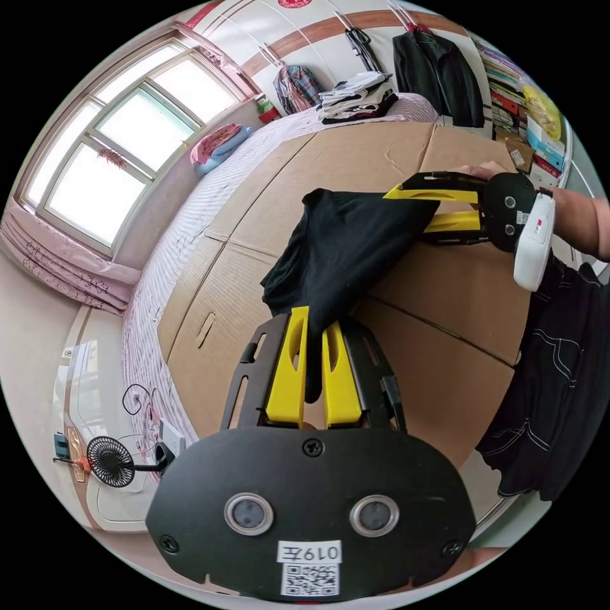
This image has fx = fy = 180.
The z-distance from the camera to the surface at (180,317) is 56.1 cm.
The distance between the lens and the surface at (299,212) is 40.2 cm.
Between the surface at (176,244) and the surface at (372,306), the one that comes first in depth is the surface at (372,306).
